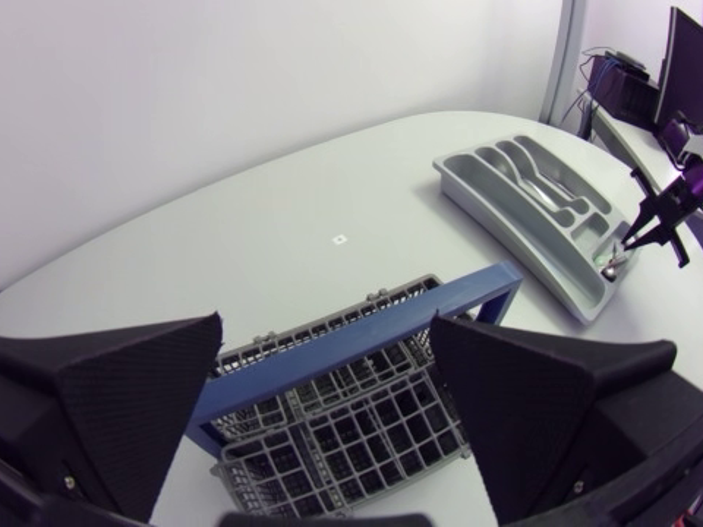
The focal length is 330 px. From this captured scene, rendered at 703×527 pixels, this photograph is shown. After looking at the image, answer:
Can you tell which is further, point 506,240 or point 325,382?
point 506,240

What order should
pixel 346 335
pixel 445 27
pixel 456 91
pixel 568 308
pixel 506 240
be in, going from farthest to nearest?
pixel 456 91 > pixel 445 27 > pixel 506 240 > pixel 568 308 > pixel 346 335

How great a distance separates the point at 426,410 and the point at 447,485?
0.444 ft

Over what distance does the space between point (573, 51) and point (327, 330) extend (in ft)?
3.10

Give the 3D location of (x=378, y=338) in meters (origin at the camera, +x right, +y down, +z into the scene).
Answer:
(0.013, 0.035, 0.150)

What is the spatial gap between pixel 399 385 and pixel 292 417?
0.08 metres

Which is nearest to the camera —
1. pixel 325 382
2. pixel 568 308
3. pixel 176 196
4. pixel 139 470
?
pixel 139 470

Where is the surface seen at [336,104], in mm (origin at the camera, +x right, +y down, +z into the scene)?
(-29, -336, 647)

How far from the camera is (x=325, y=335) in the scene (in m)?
0.15

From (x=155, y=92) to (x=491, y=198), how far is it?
0.60 metres

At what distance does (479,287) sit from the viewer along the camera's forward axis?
0.17 metres

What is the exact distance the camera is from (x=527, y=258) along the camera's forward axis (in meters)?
0.43

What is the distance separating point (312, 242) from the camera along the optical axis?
1.600 feet

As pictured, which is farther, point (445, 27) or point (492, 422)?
point (445, 27)

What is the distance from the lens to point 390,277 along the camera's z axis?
1.465 feet

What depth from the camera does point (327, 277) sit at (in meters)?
0.45

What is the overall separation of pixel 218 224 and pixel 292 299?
7.89 inches

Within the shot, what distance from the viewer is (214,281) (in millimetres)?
439

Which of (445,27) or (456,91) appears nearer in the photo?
(445,27)

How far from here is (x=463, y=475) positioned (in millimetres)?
279

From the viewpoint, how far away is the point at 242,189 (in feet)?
1.88

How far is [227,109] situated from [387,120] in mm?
400

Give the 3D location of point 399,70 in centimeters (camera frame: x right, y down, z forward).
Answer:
(11.9, -44.2, 67.2)
